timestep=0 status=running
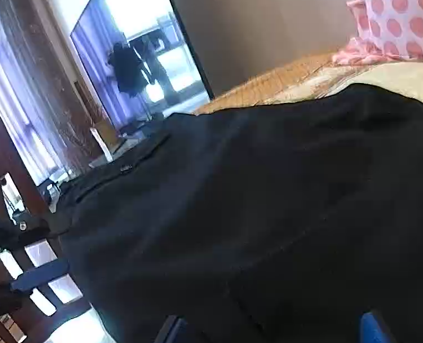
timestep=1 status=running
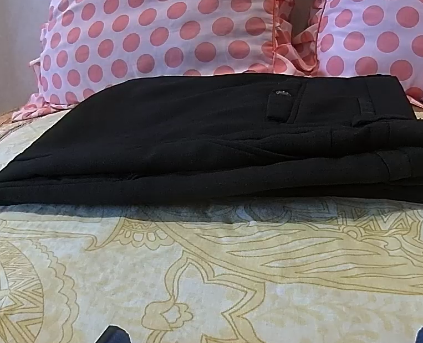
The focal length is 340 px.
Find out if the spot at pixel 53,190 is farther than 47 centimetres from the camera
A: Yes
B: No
B

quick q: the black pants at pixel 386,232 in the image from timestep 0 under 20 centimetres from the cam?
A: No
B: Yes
B

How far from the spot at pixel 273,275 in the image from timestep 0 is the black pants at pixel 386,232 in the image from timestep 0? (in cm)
6 centimetres.

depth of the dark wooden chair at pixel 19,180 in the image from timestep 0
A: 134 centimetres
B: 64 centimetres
B

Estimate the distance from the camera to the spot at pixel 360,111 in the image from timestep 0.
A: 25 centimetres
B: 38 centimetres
A

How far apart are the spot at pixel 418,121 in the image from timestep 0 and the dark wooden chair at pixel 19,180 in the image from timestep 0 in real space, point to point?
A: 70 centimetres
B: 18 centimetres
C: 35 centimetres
A

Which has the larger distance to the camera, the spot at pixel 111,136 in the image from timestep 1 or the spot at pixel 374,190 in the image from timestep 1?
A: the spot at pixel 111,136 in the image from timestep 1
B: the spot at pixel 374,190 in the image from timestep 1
A

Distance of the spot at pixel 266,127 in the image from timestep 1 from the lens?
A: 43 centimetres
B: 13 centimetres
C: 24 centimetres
C

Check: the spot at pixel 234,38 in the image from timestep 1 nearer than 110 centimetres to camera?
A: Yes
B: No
A

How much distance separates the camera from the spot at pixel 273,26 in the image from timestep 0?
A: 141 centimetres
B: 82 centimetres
B

